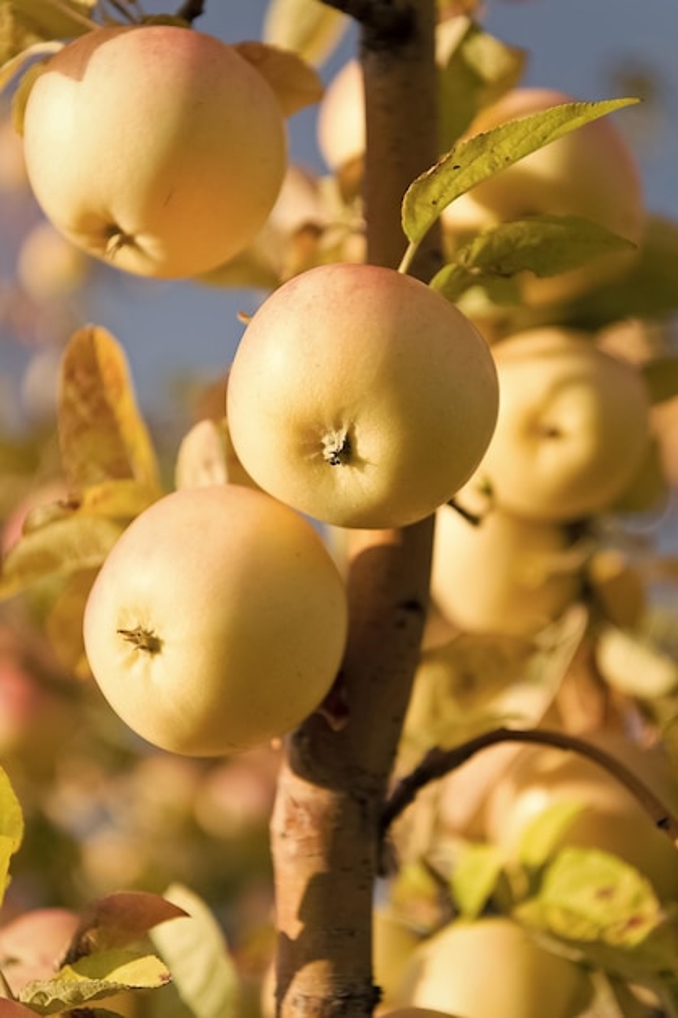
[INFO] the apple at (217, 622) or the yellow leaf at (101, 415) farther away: the yellow leaf
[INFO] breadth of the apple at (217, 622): 6.6 cm
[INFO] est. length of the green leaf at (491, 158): 6.4 cm
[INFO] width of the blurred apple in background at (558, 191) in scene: 6.9 cm
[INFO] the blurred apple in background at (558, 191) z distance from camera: 74.7 cm
